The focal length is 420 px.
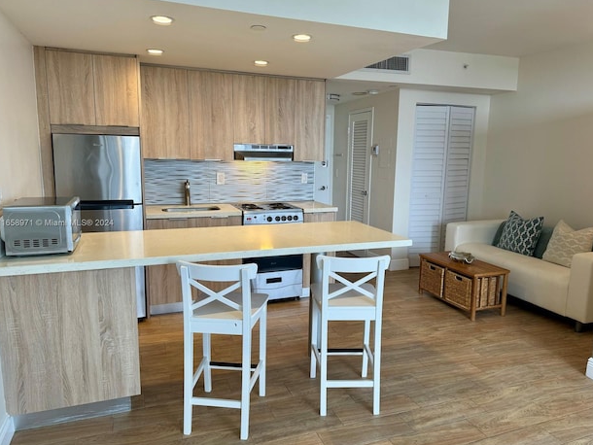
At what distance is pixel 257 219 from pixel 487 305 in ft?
7.62

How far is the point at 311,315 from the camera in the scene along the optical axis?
2884mm

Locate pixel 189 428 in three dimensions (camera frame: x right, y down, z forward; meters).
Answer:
(-0.57, 1.10, 2.25)

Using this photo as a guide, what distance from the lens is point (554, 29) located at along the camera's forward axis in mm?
3878

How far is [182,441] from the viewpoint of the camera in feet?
7.23

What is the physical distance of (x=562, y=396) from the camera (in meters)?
2.64

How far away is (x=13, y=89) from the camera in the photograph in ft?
8.54

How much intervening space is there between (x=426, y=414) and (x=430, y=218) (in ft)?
11.4

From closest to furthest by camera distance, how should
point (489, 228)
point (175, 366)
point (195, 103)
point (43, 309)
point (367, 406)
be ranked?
point (43, 309) < point (367, 406) < point (175, 366) < point (195, 103) < point (489, 228)

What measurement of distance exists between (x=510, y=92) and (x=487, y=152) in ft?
2.62

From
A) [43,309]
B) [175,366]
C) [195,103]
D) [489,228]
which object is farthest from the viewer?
[489,228]

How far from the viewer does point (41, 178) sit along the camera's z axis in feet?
10.9

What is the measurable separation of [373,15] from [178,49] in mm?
1528

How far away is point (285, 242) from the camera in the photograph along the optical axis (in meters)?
2.54

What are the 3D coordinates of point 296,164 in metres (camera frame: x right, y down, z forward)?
(0.00, -0.68, 4.93)

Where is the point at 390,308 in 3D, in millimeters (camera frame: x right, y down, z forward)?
(925, 847, 4142)

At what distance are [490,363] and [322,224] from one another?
5.22ft

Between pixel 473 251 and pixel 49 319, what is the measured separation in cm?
404

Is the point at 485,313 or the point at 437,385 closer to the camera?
the point at 437,385

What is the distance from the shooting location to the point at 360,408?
2.50m

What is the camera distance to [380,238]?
105 inches

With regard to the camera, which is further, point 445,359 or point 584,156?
point 584,156

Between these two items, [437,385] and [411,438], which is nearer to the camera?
[411,438]
